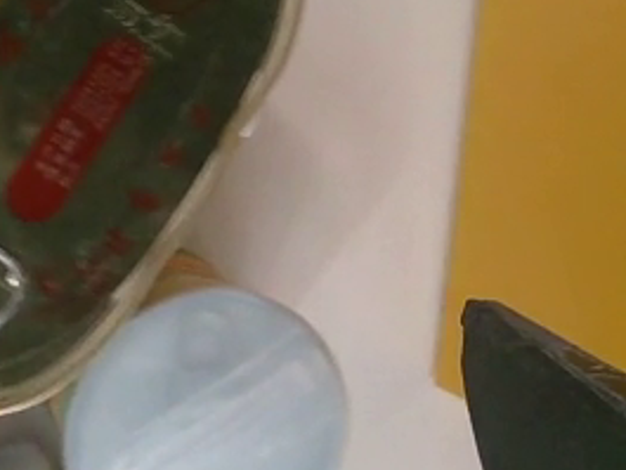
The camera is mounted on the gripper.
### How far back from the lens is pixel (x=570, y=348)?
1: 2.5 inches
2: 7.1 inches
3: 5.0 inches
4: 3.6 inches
3

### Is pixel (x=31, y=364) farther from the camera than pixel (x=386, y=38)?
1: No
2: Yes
1

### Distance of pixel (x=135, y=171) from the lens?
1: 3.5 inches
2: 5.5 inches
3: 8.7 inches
3

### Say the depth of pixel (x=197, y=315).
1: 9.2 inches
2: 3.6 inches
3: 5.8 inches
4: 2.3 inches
1

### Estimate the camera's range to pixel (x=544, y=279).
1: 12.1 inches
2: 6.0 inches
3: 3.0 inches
1

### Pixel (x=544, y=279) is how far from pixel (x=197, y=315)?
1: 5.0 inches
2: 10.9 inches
1

